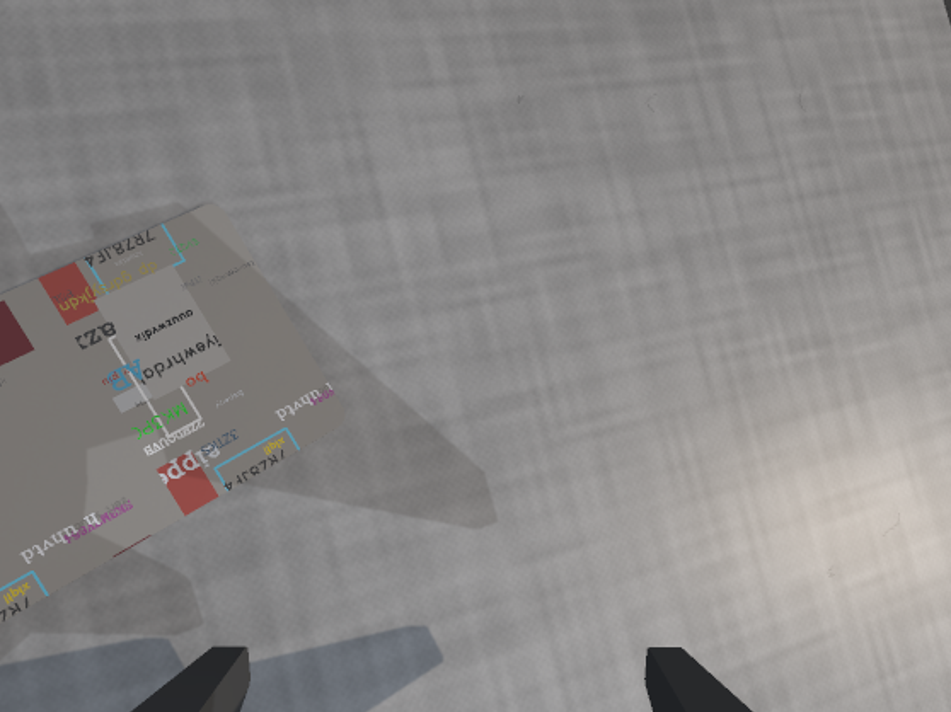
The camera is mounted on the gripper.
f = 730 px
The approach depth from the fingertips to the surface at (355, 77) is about 6.4 cm.
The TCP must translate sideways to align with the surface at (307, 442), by 3.0 cm left.
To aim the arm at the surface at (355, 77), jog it 2.2 cm left and 10.9 cm up.
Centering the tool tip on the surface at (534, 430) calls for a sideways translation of 1.9 cm right.
